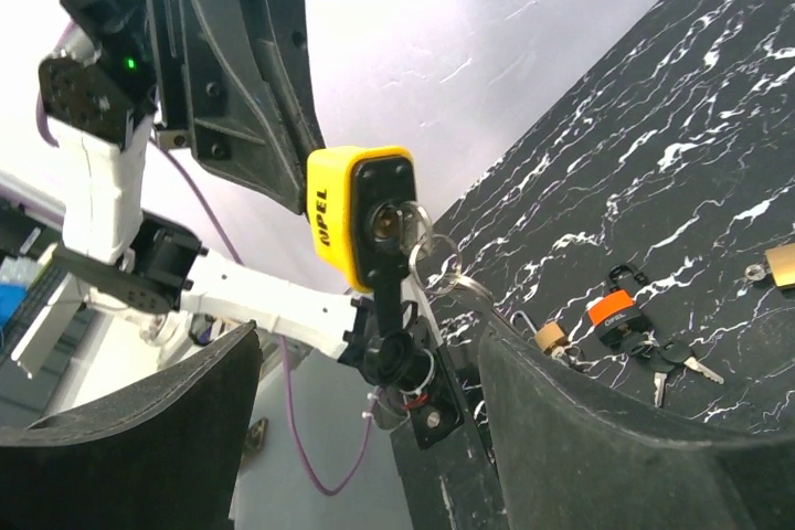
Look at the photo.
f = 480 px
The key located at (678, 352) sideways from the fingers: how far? Right by 266 mm.
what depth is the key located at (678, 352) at About 411 mm.
